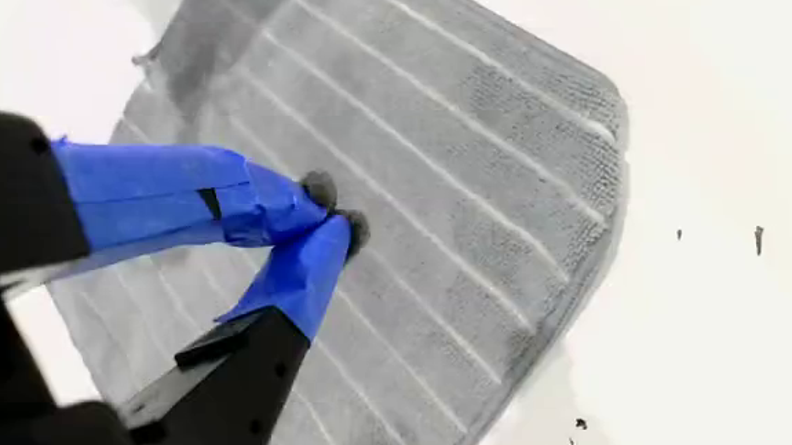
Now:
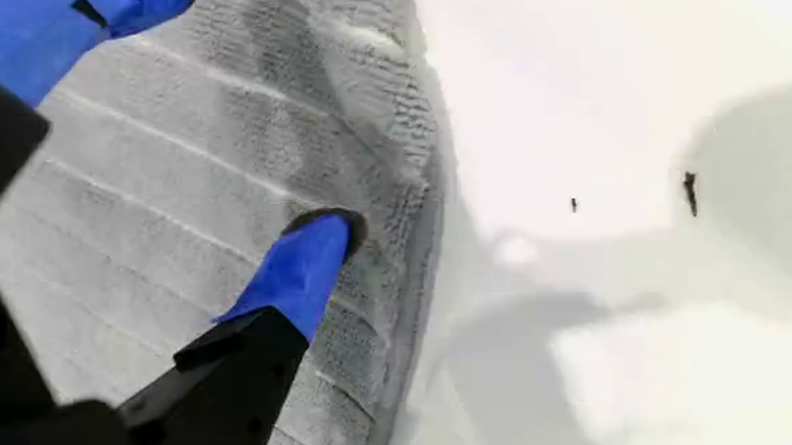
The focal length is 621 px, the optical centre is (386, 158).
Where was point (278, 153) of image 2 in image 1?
[506, 185]
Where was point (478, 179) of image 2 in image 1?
[644, 232]
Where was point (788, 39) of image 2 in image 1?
out of view
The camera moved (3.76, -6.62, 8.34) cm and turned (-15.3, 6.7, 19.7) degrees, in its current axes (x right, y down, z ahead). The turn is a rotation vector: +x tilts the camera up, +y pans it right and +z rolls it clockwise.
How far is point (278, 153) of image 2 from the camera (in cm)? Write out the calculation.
In image 1: (506, 185)
Lens distortion: small
Corrected for the turn = (506, 185) rotated by (15.3, -6.7, -19.7) degrees = (409, -10)
Parallax in y = -10 - 153 = -163 px
Pixels from centre = -10 - 158 = -168 px
Depth = (focal length * move down - pixels from centre * move ahead) / parallax = (621 * (-6.62) - (-168) * 8.34) / (-163) = (-4111.02 - (-1401.12)) / (-163) = -2709.9 / (-163) = 16.6 cm
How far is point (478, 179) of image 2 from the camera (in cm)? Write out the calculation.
In image 1: (644, 232)
Lens distortion: small
Corrected for the turn = (644, 232) rotated by (15.3, -6.7, -19.7) degrees = (549, -9)
Parallax in y = -9 - 179 = -188 px
Pixels from centre = -9 - 158 = -167 px
Depth = (focal length * move down - pixels from centre * move ahead) / parallax = (621 * (-6.62) - (-167) * 8.34) / (-188) = (-4111.02 - (-1392.78)) / (-188) = -2718.24 / (-188) = 14.5 cm
